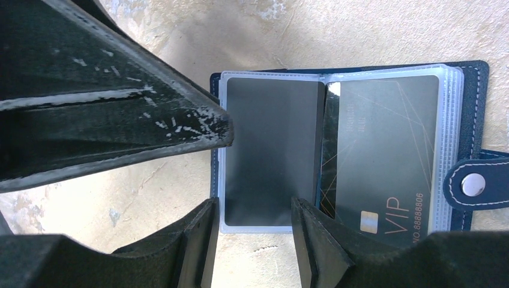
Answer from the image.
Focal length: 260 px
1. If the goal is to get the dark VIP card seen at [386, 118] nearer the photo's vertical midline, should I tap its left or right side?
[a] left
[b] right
b
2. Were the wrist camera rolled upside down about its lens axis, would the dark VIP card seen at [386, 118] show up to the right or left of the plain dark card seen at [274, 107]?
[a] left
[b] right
a
